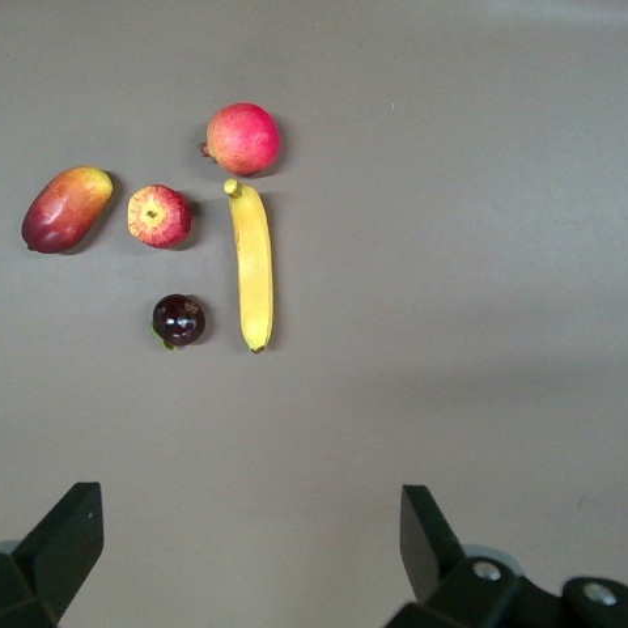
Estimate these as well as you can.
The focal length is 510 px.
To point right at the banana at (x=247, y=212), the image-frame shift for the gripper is up.
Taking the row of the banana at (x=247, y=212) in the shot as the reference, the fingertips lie below it.
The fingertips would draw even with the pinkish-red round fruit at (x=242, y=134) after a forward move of 15.0 inches.
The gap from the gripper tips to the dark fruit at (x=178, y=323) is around 16.6 inches.
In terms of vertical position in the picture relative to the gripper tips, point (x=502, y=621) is further down.
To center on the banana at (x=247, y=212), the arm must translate left.
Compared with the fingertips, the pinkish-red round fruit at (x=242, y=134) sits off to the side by 1.3 inches left.
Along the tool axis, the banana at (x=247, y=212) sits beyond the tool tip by 15.9 inches.
